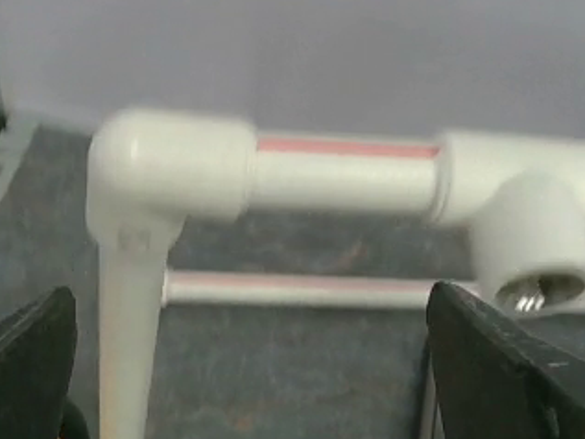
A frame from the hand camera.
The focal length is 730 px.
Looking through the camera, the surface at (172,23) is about 0.643 m away.
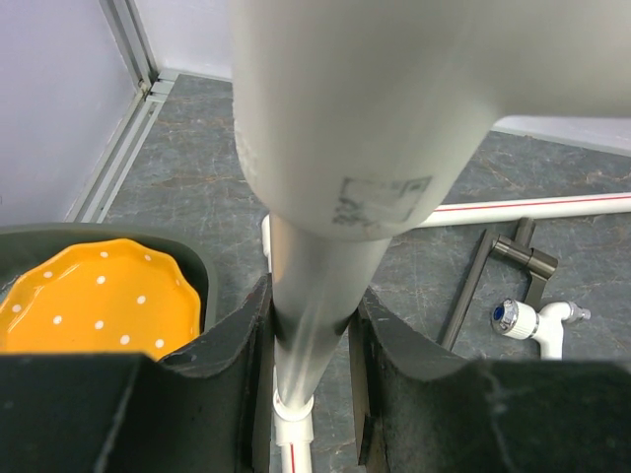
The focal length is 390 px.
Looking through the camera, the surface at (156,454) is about 0.040 m away.
